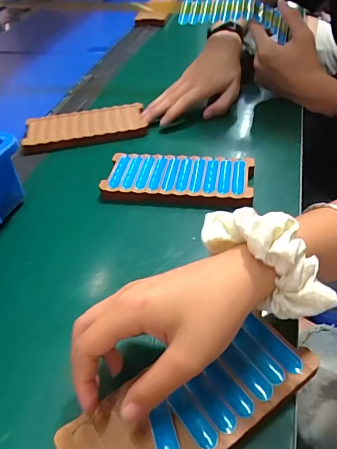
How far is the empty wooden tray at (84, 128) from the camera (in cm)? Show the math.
Edges: (20, 142), (146, 122)
Actual size ≈ 18.6 cm
Apparent size = √((146 − 20)² + (142 − 122)²) = 128 px
Focal length ≈ 370 px
Depth = focal length × actual size ÷ apparent size = 370 × 18.6 ÷ 128 = 53.8 cm
